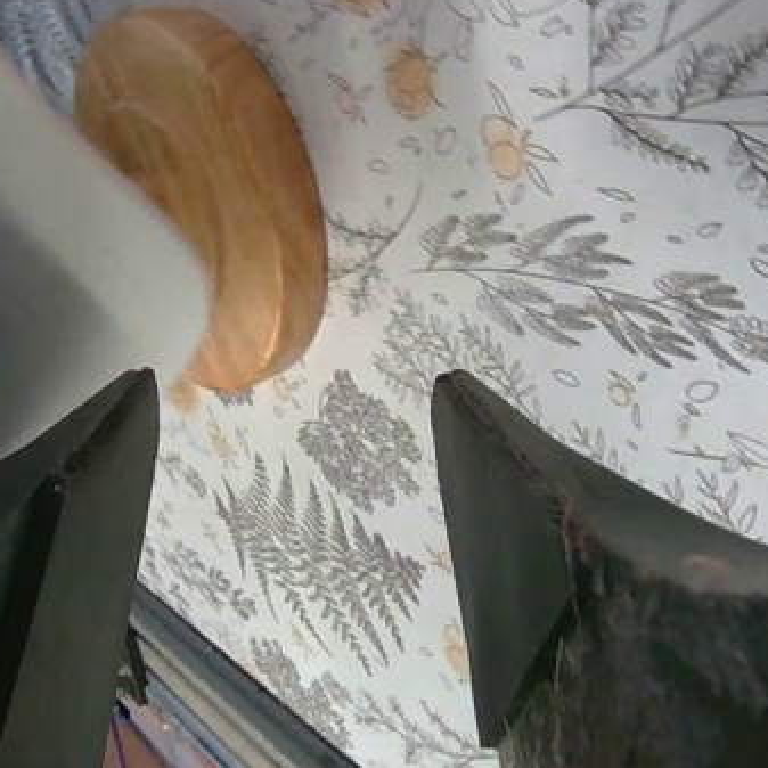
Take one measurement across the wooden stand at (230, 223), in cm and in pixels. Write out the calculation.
Real size ≈ 14.0 cm
Opposite edges: (138, 12), (291, 363)
Apparent size = √((291 − 138)² + (363 − 12)²) = 383 px
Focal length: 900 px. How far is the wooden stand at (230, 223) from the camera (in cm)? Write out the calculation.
Depth = focal length × real size ÷ apparent size = 900 × 14.0 ÷ 383 = 32.9 cm
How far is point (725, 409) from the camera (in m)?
0.207
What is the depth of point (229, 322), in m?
0.334
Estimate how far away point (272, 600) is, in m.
0.441
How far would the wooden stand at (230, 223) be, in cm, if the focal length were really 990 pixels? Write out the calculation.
Depth = focal length × real size ÷ apparent size = 990 × 14.0 ÷ 383 = 36.2 cm
